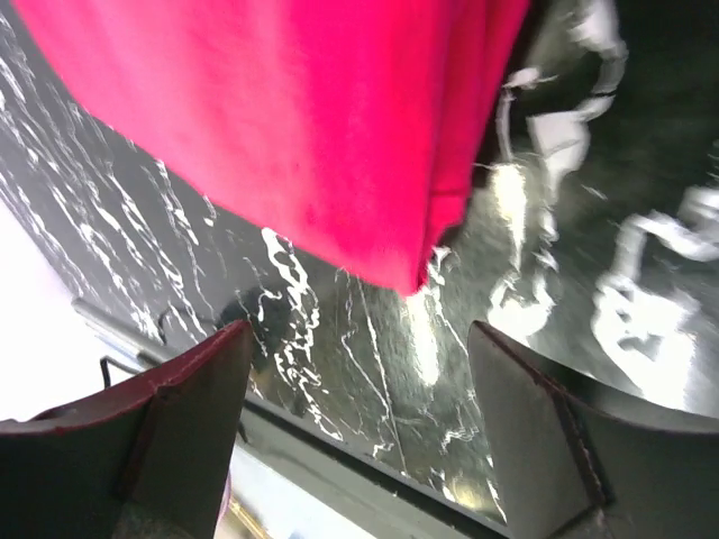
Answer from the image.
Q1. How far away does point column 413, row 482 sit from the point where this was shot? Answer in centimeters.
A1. 32.6

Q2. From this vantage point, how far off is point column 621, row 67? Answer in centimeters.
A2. 10.4

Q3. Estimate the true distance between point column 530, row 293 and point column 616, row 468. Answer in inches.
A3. 3.9

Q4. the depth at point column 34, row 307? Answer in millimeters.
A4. 662

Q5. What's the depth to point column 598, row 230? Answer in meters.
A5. 0.131

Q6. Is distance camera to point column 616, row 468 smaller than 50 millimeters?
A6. Nope.

